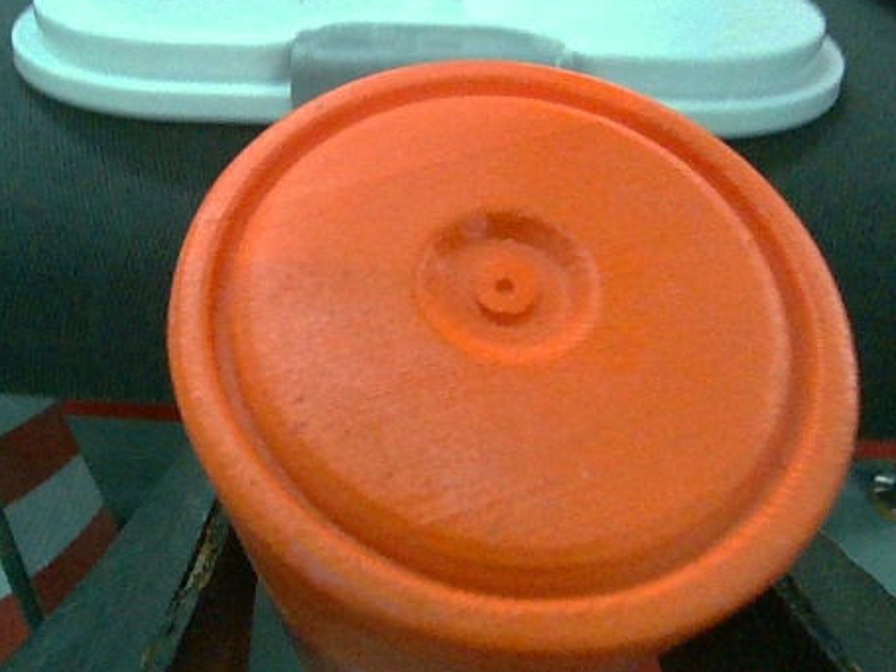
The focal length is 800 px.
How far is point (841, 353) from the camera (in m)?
0.06
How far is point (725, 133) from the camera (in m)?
0.19
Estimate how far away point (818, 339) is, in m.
0.06
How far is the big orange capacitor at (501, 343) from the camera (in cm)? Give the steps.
Physical size ≈ 4.9 cm
Endpoints: (365, 80), (660, 650)
Size in pixels = sqrt((660 - 365)^2 + (650 - 80)^2) = 642 px
Depth = focal length * physical size / size in pixels = 800 * 4.9 / 642 = 6.1 cm
